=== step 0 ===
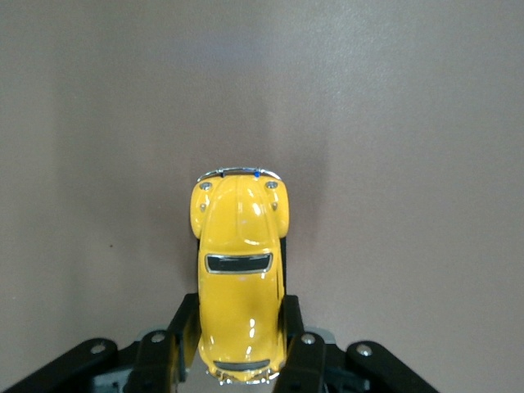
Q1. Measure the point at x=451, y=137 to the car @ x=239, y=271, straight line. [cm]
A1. approximately 12.8 centimetres

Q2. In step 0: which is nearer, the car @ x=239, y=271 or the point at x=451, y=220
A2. the car @ x=239, y=271

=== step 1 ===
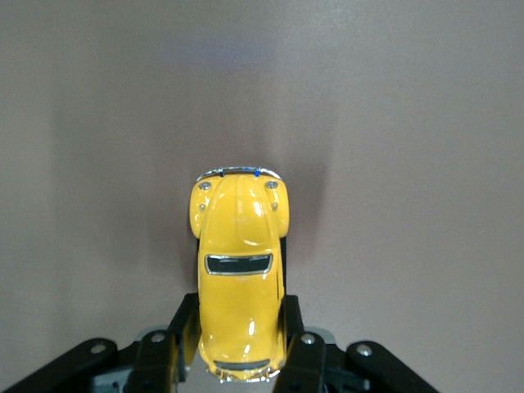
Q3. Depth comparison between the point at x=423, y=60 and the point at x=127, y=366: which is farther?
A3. the point at x=423, y=60

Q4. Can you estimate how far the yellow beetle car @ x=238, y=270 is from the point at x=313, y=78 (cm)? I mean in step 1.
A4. approximately 9.8 centimetres

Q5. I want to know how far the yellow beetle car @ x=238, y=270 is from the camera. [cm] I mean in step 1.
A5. approximately 13.8 centimetres

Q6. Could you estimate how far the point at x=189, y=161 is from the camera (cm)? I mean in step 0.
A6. approximately 16.1 centimetres

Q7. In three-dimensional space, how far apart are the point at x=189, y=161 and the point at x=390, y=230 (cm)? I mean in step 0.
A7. approximately 11.1 centimetres

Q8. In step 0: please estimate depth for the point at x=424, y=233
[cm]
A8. approximately 16.9 centimetres

